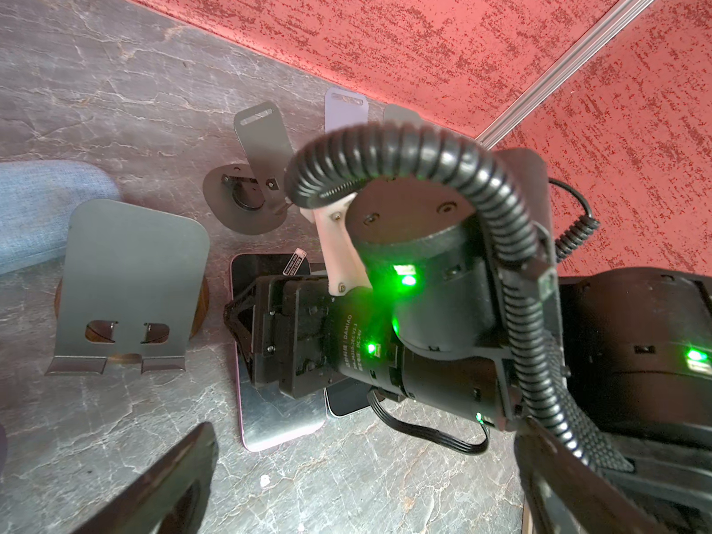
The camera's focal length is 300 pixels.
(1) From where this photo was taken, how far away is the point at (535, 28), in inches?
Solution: ~22.0 in.
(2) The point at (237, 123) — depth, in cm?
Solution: ~24.6 cm.
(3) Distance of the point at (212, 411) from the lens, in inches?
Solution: ~9.2 in.
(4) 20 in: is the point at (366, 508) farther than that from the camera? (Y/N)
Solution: N.
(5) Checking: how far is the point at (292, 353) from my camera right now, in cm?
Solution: ~17.3 cm.
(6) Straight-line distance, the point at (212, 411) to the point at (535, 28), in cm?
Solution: ~76.8 cm.
